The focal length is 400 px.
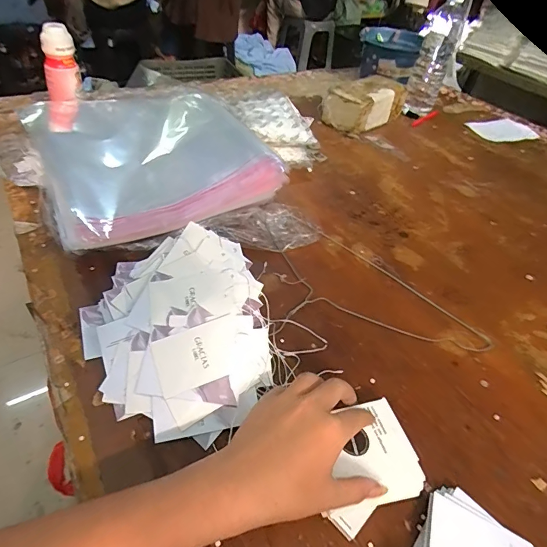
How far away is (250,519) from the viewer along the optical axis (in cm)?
26.8

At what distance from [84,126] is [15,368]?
803 millimetres

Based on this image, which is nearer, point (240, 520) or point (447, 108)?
point (240, 520)

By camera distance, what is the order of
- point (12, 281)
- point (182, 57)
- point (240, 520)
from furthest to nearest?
point (182, 57), point (12, 281), point (240, 520)

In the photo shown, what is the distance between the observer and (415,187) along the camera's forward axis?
0.765m

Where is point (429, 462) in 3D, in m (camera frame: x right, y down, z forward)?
(0.147, 0.178, 0.393)

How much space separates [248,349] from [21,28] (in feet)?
6.949

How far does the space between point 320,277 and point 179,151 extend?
337mm

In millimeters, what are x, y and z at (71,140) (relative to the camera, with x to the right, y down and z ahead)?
(-338, -222, 633)

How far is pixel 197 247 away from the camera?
0.484m

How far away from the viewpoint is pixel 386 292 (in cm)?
55.7

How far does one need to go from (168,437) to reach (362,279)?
1.092ft

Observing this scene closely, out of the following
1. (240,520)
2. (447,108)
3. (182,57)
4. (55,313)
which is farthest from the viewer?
(182,57)

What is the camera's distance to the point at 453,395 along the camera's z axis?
0.452m

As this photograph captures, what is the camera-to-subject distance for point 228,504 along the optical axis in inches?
10.41

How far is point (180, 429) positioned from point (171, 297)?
0.453ft

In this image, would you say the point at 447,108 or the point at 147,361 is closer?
the point at 147,361

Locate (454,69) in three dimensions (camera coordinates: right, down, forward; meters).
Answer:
(1.018, -1.152, 2.237)

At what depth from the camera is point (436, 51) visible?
0.900m

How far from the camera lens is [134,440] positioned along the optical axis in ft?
1.197

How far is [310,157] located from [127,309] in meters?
0.516

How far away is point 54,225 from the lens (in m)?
0.528

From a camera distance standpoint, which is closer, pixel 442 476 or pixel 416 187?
pixel 442 476
